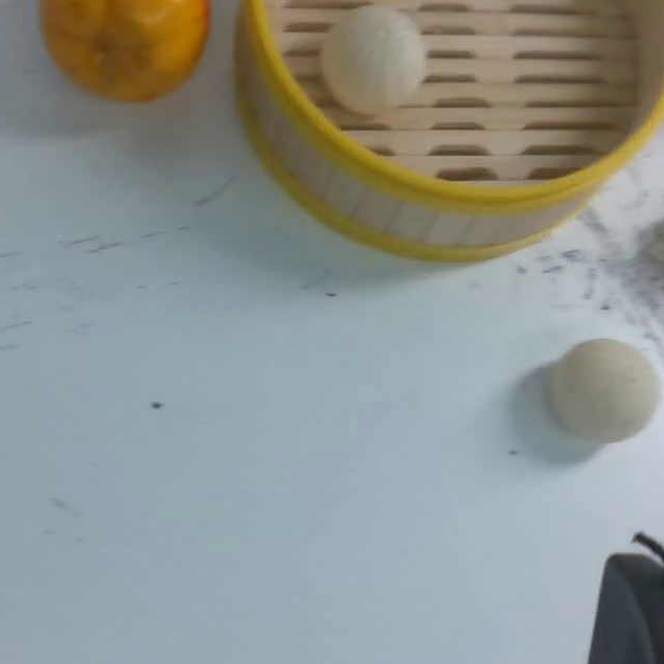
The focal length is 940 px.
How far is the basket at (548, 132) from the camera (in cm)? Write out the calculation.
Actual size ≈ 19.9 cm
Opposite edges: (246, 130), (655, 130)
Size in pixels = 655 - 246 = 409 px
Distance = focal length * actual size / size in pixels = 940 * 19.9 / 409 = 45.7 cm
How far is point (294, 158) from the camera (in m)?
0.46
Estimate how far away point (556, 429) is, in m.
0.48
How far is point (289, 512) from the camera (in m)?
0.44
